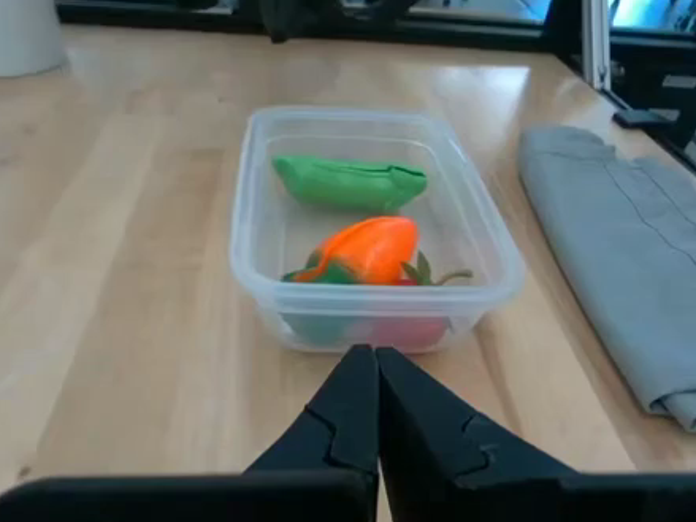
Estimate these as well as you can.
In the real world, how wide is the green pod?
A. 0.10 metres B. 0.06 metres C. 0.03 metres
C
What does the green pod measure lengthwise?
A. 0.04 metres B. 0.06 metres C. 0.09 metres D. 0.12 metres
C
